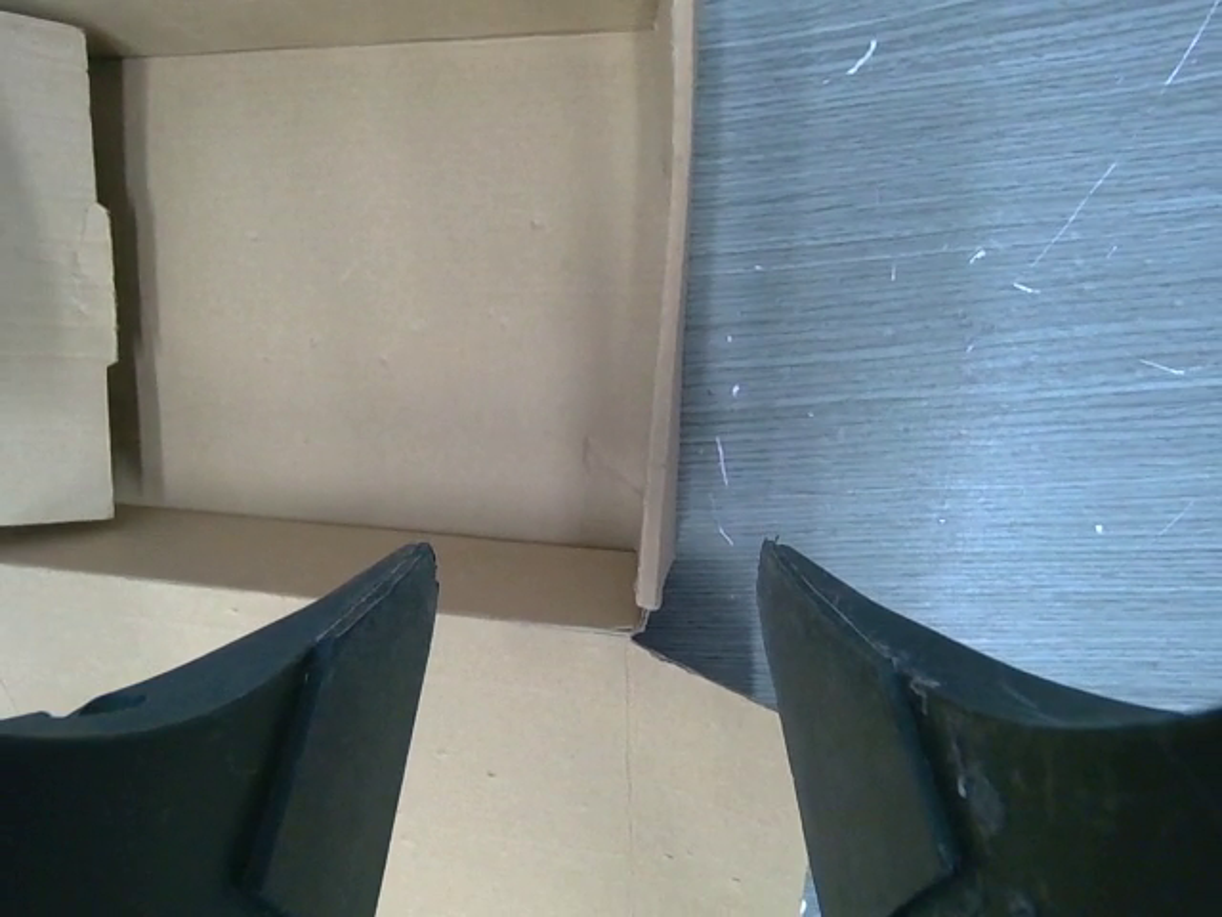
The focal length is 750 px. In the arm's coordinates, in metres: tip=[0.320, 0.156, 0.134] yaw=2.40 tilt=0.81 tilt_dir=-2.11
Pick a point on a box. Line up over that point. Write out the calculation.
Box: at (401, 218)
Where the gripper would land: (667, 489)
Gap right in the picture ≈ -0.098 m
Gap up in the picture ≈ 0.098 m
Picture right, in the arm's axes = (cos(yaw), sin(yaw)) = (cos(2.40), sin(2.40)) = (-0.737, 0.675)
Picture up, in the arm's axes = (-sin(yaw), cos(yaw)) = (-0.675, -0.737)
Move = gap right × picture right + gap up × picture up = -0.098 × (-0.737, 0.675) + 0.098 × (-0.675, -0.737) = (0.006, -0.138) m
Goal = tip + move = (0.320, 0.156) + (0.006, -0.138) = (0.326, 0.018) m
Distance to move = √(0.006² + (-0.138)²) = 0.138 m
Already lined up (within 0.02 m)? 0.138 ≥ 0.02, so no
